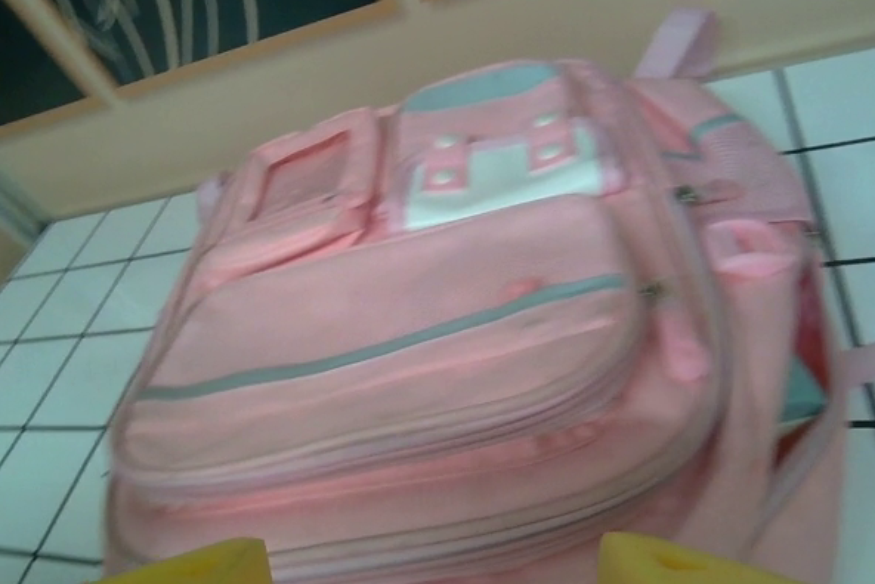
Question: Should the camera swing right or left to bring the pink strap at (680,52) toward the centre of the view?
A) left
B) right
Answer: B

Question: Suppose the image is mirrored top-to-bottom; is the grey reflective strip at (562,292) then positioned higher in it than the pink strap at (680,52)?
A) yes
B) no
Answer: A

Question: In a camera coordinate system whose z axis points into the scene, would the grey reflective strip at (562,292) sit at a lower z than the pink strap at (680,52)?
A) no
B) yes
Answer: B

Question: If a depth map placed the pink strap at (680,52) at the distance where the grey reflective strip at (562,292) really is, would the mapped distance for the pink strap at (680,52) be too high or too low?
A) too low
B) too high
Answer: A

